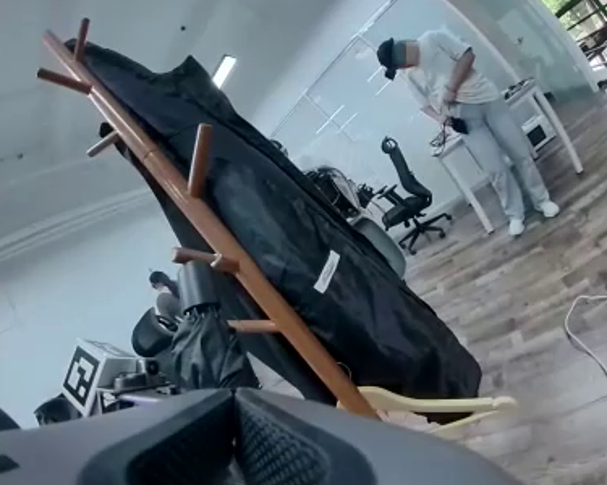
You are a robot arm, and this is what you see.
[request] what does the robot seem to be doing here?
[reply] handling a coat at a coat rack
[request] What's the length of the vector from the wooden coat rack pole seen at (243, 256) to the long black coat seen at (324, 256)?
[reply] About 10.1 centimetres.
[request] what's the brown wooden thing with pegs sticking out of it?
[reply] a coat rack
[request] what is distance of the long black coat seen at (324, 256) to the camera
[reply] I'd estimate 30.7 centimetres.
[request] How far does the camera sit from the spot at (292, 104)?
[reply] It's roughly 358.5 centimetres from the lens.
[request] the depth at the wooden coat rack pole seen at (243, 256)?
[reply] Somewhere near 30.2 centimetres.
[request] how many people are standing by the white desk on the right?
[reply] one
